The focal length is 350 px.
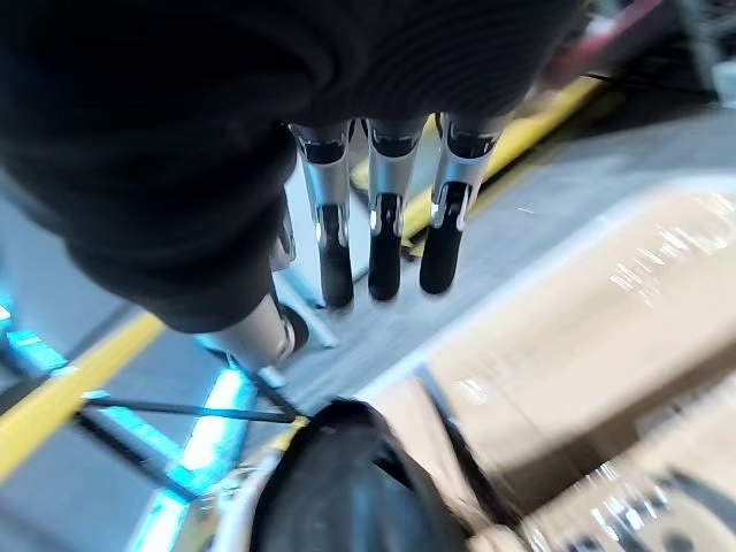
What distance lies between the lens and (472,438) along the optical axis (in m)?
0.192

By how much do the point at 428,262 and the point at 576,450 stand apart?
0.118 metres

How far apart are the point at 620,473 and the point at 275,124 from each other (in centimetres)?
16.7

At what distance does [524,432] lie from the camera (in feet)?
0.582

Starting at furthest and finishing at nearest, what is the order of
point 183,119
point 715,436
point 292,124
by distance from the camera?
point 715,436 > point 292,124 > point 183,119

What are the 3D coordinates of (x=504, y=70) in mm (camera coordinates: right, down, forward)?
(28, -41, 65)

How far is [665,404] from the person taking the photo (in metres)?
0.156

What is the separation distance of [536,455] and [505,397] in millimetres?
37

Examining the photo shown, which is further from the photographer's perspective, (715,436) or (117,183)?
(715,436)

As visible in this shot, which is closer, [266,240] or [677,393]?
[266,240]

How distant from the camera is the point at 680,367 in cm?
15.8

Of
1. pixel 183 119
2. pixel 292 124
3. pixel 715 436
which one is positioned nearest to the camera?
pixel 183 119

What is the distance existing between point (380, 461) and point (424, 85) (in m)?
0.132

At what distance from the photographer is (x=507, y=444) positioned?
17.8 cm

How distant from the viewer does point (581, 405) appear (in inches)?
6.73

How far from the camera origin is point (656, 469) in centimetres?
12.4

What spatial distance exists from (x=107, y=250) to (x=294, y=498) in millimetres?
153

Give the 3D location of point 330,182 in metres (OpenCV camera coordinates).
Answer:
(-0.009, -0.039, 0.126)

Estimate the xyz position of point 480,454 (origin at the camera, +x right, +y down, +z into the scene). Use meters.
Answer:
(0.066, 0.088, 0.182)

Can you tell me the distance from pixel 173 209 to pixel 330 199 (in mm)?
82

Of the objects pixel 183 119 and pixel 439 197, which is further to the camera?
pixel 439 197

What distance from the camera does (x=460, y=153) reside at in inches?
4.37

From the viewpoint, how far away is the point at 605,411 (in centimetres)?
16.4
